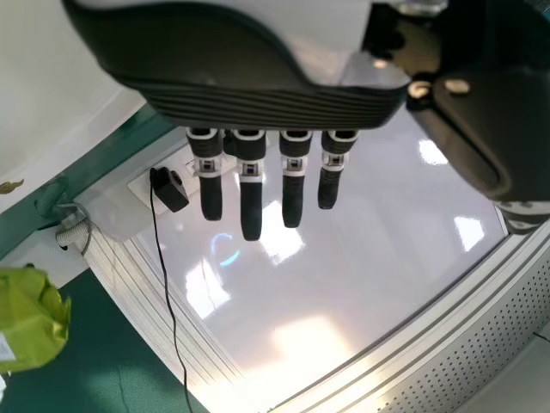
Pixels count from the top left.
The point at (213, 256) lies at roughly 532 millimetres from the camera.
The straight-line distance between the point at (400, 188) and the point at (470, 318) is 339 millimetres.
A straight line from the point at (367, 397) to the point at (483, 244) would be 401 millimetres long.
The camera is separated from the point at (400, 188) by 591 millimetres.
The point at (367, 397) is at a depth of 590 millimetres.
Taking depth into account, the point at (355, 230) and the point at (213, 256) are 247 millimetres apart.
